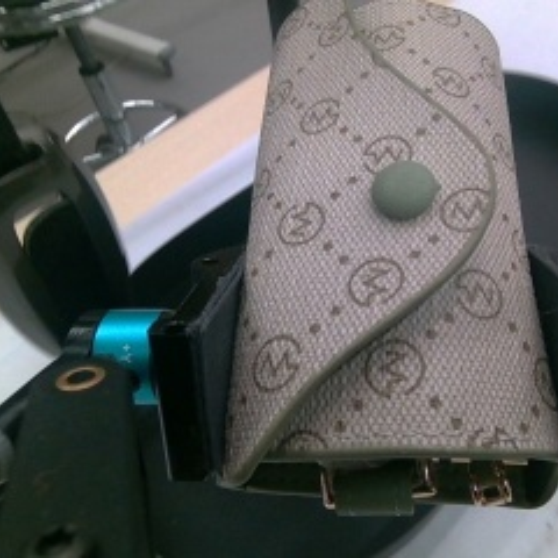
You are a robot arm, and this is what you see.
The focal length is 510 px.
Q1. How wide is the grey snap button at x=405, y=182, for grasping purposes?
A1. approx. 1.0 centimeters

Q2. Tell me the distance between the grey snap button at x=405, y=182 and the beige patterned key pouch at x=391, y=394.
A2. approx. 3.5 centimeters

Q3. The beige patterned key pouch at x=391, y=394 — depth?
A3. approx. 7.6 centimeters

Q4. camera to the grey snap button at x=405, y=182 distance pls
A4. approx. 8.5 centimeters

